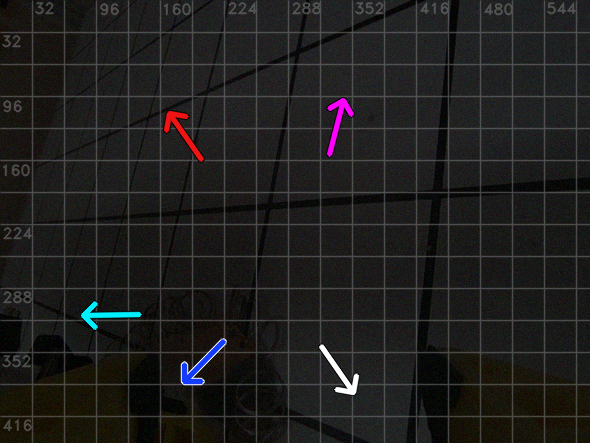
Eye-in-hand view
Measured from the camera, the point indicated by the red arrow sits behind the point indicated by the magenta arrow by 0.15 m.
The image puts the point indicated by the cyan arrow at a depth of 0.38 m.
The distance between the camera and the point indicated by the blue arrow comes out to 0.24 m.
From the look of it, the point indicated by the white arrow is 0.17 m from the camera.
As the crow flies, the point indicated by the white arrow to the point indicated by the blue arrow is 0.12 m.
